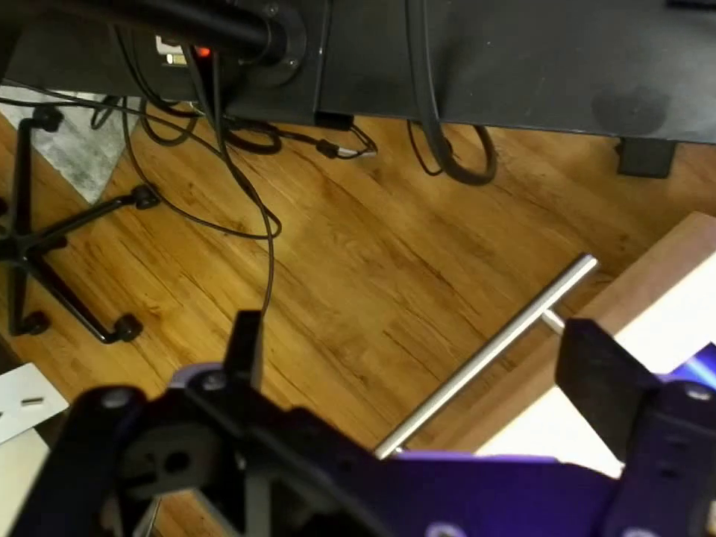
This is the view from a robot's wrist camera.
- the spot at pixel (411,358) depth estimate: 1164 mm
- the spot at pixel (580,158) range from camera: 975 mm
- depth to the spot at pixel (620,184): 960 mm
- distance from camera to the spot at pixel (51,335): 1593 mm
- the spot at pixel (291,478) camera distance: 86 mm
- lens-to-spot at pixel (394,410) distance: 1201 mm
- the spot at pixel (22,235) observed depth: 1322 mm
